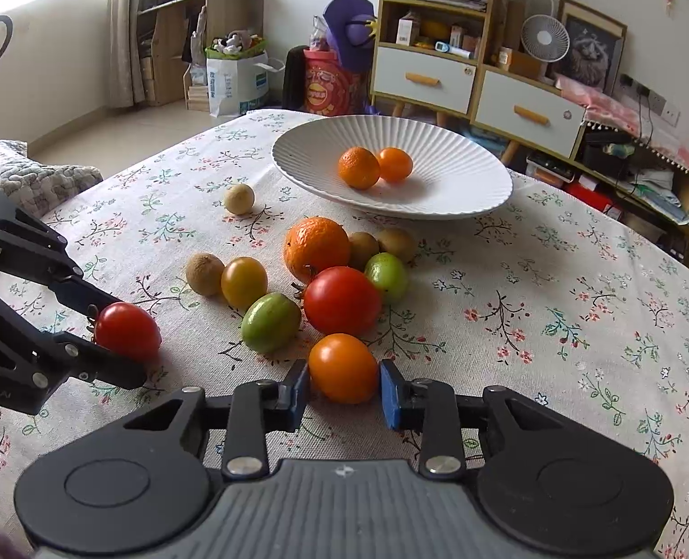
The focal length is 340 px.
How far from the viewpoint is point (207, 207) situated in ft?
0.90

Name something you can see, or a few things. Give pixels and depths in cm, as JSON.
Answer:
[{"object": "orange tomato", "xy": [343, 368], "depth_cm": 13.3}, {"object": "white plate", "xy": [459, 194], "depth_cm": 27.0}]

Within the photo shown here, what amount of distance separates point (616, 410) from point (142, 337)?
0.28 meters

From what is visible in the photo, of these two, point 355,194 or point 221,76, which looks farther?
point 221,76

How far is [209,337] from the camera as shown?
17.7 centimetres

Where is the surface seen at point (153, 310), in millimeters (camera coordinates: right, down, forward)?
(-120, 19, 187)

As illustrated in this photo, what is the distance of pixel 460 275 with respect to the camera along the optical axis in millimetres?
223

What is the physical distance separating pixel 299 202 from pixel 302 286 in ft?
0.33

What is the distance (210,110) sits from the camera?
1.48 m

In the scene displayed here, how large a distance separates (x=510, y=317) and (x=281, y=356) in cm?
14.8

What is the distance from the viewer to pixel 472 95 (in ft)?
3.14

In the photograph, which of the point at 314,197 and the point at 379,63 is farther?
the point at 379,63

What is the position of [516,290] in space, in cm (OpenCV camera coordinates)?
(12.5, 0.7, 22.1)

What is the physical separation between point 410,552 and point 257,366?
0.473ft

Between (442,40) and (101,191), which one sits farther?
(442,40)

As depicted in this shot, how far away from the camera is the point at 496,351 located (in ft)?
0.59

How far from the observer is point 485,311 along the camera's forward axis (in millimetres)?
205

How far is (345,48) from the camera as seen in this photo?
3.528 ft
